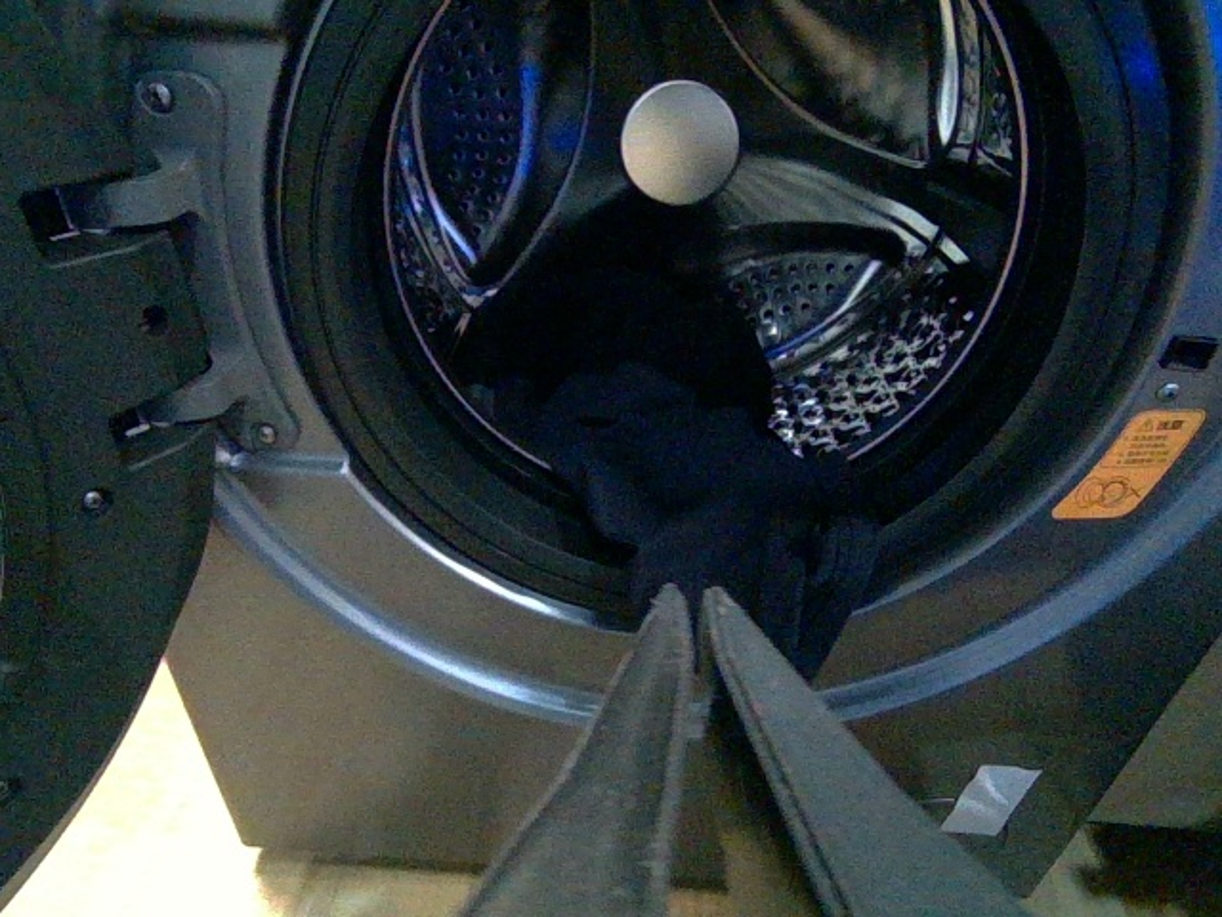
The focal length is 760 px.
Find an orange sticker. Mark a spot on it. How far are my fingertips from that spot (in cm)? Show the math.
Where the fingertips would meet: at (688, 608), depth ≈ 10.2 cm
Orange sticker: at (1152, 444), depth ≈ 35.2 cm
Forward = object depth - fingertip depth = 35.2 - 10.2 = 25.0 cm
Right of the fingertips ≈ 24.2 cm
Down from the fingertips ≈ -3.0 cm
Distance = sqrt(forward^2 + right^2 + down^2) = sqrt(25.0^2 + 24.2^2 + (-3.0)^2) = 34.9 cm
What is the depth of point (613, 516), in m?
0.433
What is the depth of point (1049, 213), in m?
0.326
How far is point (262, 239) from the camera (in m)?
0.319
